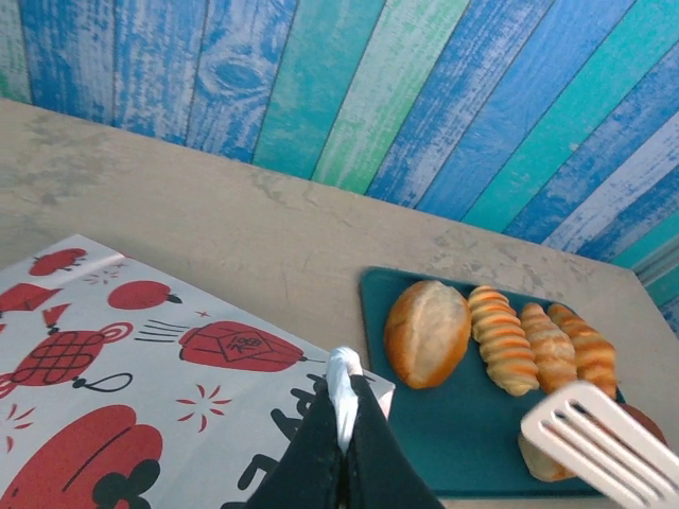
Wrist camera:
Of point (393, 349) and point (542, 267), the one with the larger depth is point (542, 267).
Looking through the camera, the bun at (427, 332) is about 44.4 centimeters away.
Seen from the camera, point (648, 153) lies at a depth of 66.4 centimeters.
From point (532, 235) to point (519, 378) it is 39.2 centimeters.
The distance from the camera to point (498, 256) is 69.3 centimeters.
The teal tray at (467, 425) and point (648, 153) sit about 54.8 centimeters from each other.
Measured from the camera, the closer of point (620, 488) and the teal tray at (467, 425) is point (620, 488).
